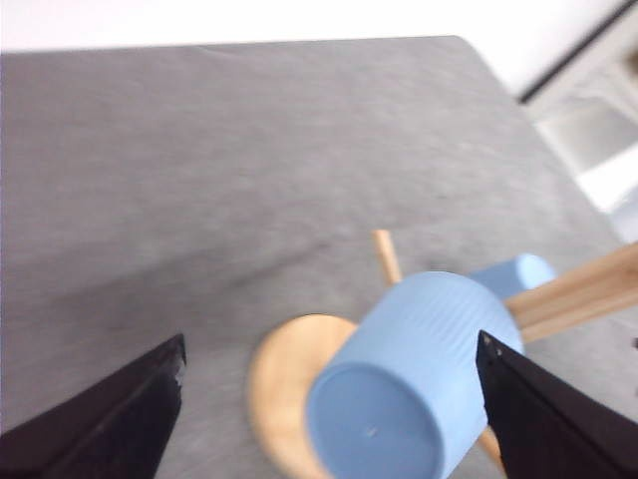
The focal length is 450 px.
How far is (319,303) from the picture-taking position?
46.5 centimetres

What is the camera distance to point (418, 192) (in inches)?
24.37

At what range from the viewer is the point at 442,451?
0.526 ft

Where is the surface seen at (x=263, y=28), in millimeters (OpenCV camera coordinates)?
(-88, -272, 589)

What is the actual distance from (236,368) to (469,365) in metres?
0.263

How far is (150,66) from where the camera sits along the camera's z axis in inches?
19.69

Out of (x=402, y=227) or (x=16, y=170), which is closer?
(x=16, y=170)

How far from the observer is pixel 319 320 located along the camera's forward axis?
441mm

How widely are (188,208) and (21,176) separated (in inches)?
5.43

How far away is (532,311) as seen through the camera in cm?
22.4

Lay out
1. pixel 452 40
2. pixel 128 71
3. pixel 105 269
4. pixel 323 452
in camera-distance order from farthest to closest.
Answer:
pixel 452 40
pixel 128 71
pixel 105 269
pixel 323 452

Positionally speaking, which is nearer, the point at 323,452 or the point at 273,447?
the point at 323,452

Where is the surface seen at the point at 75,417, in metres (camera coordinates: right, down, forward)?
(-0.047, 0.033, 0.083)

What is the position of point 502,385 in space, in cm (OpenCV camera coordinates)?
(4.0, 3.5, 10.7)

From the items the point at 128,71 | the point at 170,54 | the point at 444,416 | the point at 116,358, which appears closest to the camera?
the point at 444,416

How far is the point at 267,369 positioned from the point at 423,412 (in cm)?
25.6

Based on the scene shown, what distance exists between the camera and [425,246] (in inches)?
22.68

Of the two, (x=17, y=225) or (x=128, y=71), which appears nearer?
(x=17, y=225)

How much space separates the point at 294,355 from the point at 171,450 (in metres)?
0.122

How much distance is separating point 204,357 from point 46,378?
11.4 centimetres

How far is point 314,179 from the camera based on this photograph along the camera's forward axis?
1.773 ft

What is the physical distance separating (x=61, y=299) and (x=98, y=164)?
133mm

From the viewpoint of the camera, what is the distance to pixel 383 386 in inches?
6.59
